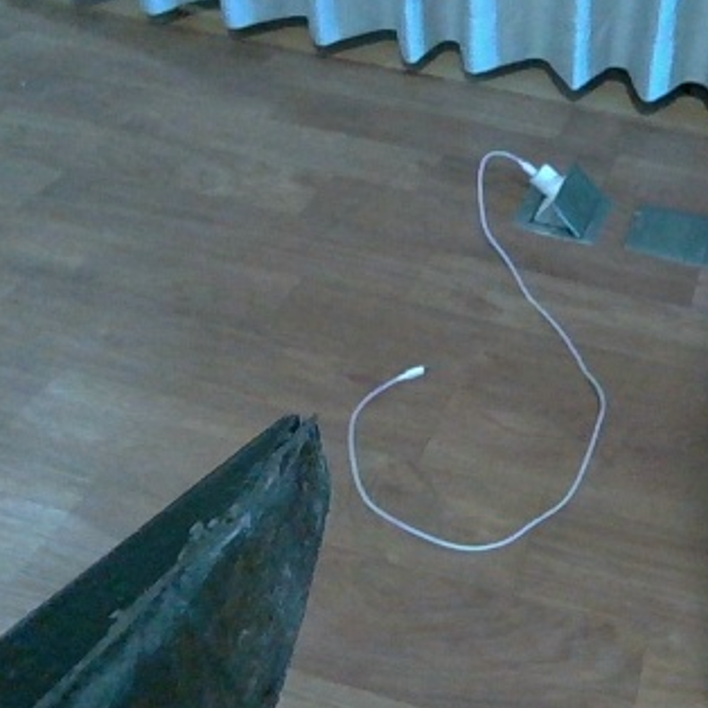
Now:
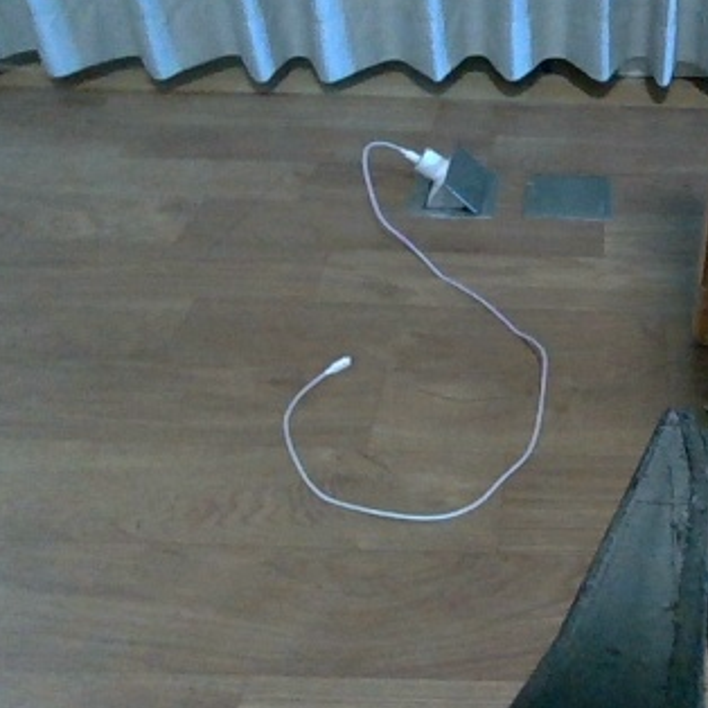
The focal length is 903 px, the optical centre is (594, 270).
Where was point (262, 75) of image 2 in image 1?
[412, 56]
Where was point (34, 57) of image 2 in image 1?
[217, 5]
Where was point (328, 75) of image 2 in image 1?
[472, 66]
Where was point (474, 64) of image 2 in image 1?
[615, 74]
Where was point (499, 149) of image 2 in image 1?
[617, 171]
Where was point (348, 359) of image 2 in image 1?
[423, 368]
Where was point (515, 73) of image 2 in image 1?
[650, 94]
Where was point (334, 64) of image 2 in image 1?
[480, 56]
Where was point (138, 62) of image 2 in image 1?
[305, 23]
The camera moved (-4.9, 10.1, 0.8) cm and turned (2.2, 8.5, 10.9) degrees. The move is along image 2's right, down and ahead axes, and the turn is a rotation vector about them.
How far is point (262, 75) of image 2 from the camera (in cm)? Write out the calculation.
Same point in image 1: (412, 56)
Lens distortion: small
Corrected for the turn = (412, 56) rotated by (-2.2, -8.5, -10.9) degrees = (234, 136)
Disparity in y = 136 − 75 = 61 px
Pixels from centre = 136 − 270 = -134 px
Depth = (focal length × move down − pixels from centre × move ahead) ÷ disparity = (903 × 10.1 − (-134) × 0.8) ÷ 61 = (9120.3 − (-107.2)) ÷ 61 = 9227.5 ÷ 61 = 151.3 cm
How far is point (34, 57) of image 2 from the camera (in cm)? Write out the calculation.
Same point in image 1: (217, 5)
Lens distortion: small
Corrected for the turn = (217, 5) rotated by (-2.2, -8.5, -10.9) degrees = (8, 117)
Disparity in y = 117 − 57 = 60 px
Pixels from centre = 117 − 270 = -153 px
Depth = (focal length × move down − pixels from centre × move ahead) ÷ disparity = (903 × 10.1 − (-153) × 0.8) ÷ 60 = (9120.3 − (-122.4)) ÷ 60 = 9242.7 ÷ 60 = 154.0 cm
